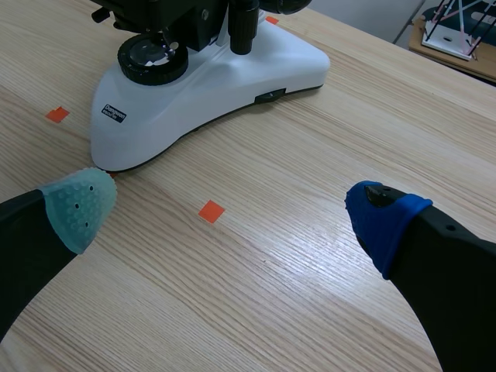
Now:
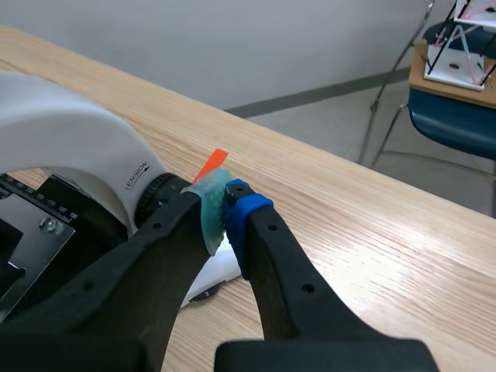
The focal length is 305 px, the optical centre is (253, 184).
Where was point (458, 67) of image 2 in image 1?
[450, 40]
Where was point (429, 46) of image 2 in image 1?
[427, 22]
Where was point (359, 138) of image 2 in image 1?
hidden
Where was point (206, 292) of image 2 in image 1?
[270, 94]
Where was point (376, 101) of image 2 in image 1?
hidden
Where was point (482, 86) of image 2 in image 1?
[470, 56]
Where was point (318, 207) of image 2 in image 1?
[359, 64]
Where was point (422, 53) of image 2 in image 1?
[421, 26]
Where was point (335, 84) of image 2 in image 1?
hidden
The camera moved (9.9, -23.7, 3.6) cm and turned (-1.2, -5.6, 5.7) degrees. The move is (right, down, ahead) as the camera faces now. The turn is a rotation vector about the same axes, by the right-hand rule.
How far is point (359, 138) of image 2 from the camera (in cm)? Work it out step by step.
Same point in image 1: hidden, so can't triangulate
Estimated depth: about 152.5 cm
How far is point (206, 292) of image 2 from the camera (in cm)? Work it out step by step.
Same point in image 1: (270, 94)
Lens distortion: small
Without the rotation = (270, 94) rotated by (1.2, 5.6, -5.7) degrees = (291, 83)
Shift in y = 83 - 292 = -209 px
Pixels from centre = 83 - 184 = -101 px
Depth = (focal length * move down - pixels from centre * move ahead) / shift = (305 * (-23.7) - (-101) * 3.6) / (-209) = (-7228.5 - (-363.6)) / (-209) = -6864.9 / (-209) = 32.8 cm
